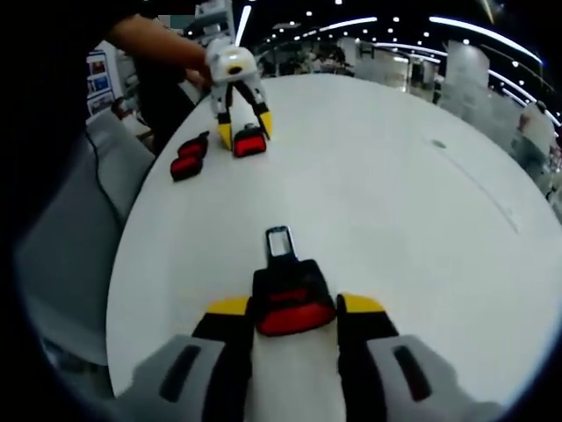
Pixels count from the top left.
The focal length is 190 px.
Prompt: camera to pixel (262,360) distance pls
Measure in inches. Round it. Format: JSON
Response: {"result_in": 4}

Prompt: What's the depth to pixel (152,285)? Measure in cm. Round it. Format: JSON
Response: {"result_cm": 14}

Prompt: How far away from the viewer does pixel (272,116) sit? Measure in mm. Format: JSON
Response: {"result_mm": 413}

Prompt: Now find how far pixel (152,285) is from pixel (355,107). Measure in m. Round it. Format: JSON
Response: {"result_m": 0.59}

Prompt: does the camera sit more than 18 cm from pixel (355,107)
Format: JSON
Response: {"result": true}

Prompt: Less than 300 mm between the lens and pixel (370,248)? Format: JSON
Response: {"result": true}

